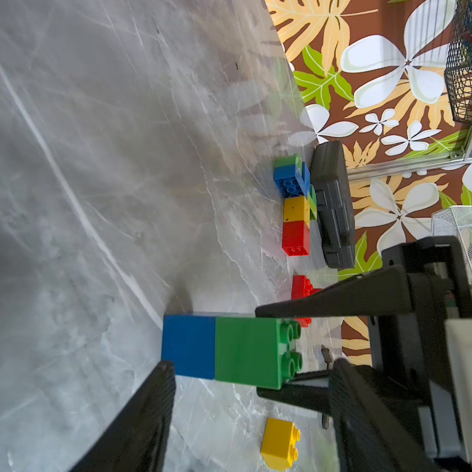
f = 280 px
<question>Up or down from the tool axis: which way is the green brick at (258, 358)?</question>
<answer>down</answer>
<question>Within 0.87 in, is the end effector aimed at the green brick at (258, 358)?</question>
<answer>no</answer>
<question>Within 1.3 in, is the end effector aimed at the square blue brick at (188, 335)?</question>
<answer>no</answer>
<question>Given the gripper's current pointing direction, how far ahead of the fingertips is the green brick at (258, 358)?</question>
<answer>1.5 in</answer>
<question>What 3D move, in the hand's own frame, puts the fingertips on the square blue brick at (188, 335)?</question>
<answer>1.5 in left, 1.9 in down, 2.3 in forward</answer>
